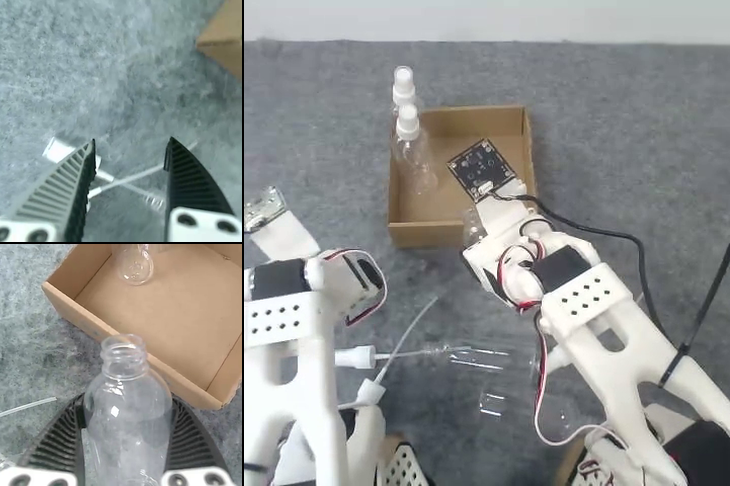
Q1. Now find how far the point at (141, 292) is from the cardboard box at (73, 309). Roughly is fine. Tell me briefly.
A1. It comes to 9 centimetres.

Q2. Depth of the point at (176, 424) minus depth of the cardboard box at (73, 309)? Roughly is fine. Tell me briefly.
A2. Just about -6 centimetres.

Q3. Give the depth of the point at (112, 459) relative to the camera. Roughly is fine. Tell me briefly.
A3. Depth: 12 centimetres.

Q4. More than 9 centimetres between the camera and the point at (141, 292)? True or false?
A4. true

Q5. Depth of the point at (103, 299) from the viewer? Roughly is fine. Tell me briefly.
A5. Looks like 23 centimetres.

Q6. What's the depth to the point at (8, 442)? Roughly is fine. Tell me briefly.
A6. 20 centimetres or so.

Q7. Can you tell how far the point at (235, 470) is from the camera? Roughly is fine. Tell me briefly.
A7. Roughly 19 centimetres from the viewpoint.

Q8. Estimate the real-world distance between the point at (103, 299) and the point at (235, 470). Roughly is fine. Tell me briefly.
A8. Around 20 centimetres, point to point.

